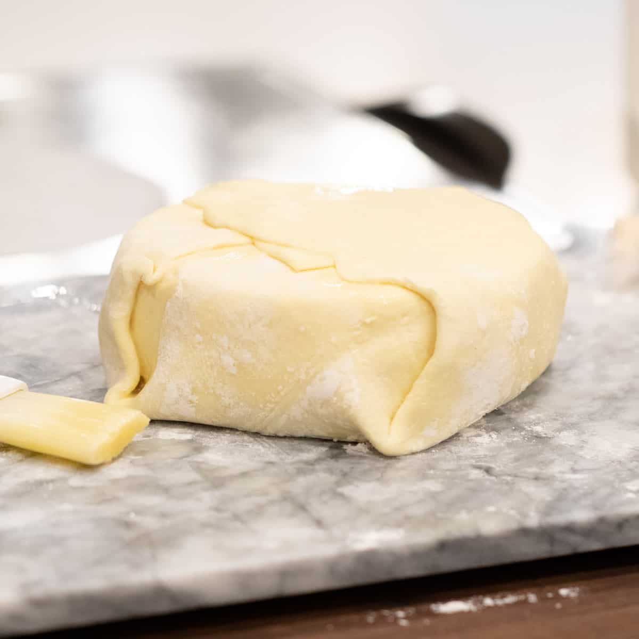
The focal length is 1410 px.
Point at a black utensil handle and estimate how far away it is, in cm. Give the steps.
Pixel: (453, 141)
Opposite edges: (367, 108), (507, 166)
Span in pixels = √((507 − 367)² + (166 − 108)²) = 152 px
Physical span ≈ 7.7 cm
Depth = focal length × physical span / span in pixels = 1410 × 7.7 / 152 = 71.4 cm
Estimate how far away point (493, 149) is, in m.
0.730
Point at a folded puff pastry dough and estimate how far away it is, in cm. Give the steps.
Pixel: (329, 312)
Opposite edges: (103, 315), (563, 309)
Span in pixels = √((563 − 103)² + (315 − 309)²) = 460 px
Physical span ≈ 12.8 cm
Depth = focal length × physical span / span in pixels = 1410 × 12.8 / 460 = 39.2 cm
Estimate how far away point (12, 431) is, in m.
0.381
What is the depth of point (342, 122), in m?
0.729
